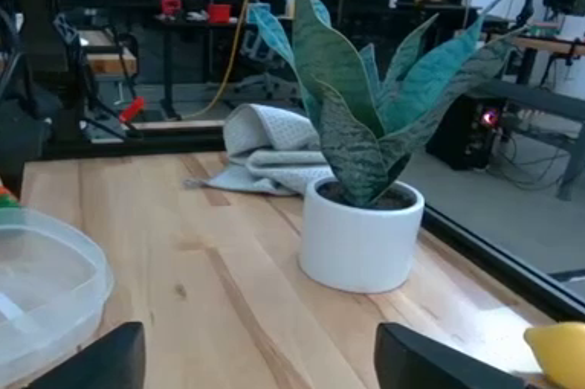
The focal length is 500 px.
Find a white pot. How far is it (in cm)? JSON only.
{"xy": [356, 240], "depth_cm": 39.6}
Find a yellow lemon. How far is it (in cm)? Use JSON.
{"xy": [581, 353], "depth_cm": 31.6}
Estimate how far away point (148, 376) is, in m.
0.32
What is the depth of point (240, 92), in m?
4.83
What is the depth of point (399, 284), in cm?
42.5
